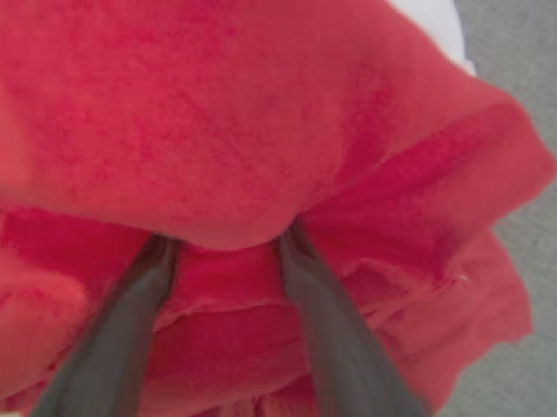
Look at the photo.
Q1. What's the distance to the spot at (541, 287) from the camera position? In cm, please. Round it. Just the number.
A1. 11

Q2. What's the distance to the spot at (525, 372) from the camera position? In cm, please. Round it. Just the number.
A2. 11

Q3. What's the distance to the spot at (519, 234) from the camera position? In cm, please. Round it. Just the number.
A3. 11

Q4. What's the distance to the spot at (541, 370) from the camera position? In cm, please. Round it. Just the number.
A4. 11

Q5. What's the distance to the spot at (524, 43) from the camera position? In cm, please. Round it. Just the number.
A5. 10

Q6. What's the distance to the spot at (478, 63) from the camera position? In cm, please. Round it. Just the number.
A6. 10

